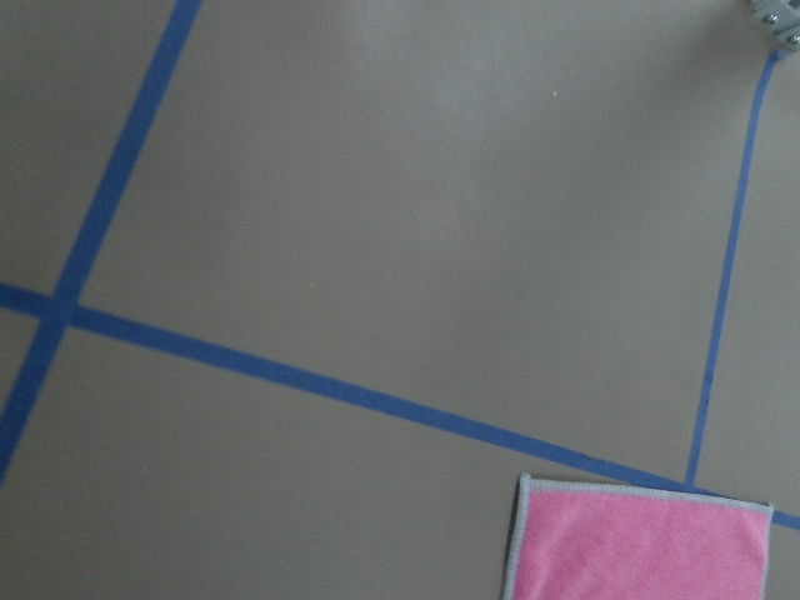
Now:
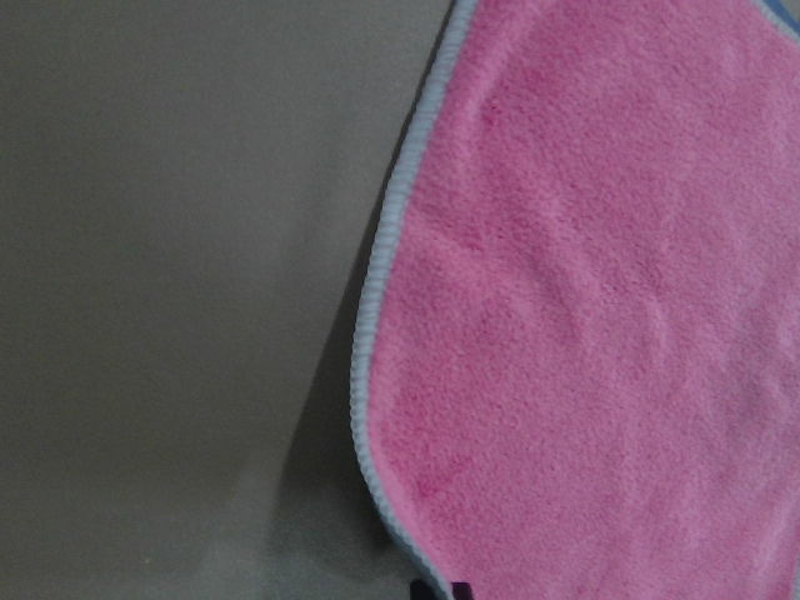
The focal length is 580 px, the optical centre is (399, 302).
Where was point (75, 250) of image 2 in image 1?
out of view
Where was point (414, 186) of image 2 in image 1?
out of view
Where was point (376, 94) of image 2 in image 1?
out of view
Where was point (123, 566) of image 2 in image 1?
out of view
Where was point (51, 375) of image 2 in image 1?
out of view
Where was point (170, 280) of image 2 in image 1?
out of view
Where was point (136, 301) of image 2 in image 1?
out of view
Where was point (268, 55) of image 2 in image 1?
out of view
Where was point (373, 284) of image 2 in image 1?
out of view
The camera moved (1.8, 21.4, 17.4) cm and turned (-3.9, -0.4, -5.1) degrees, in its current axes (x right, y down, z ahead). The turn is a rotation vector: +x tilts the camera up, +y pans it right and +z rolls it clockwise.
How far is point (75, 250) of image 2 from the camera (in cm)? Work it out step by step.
In image 1: out of view, so can't triangulate
Depth ≈ 13.0 cm
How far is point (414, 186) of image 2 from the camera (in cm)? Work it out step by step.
In image 1: out of view, so can't triangulate
Depth ≈ 16.2 cm
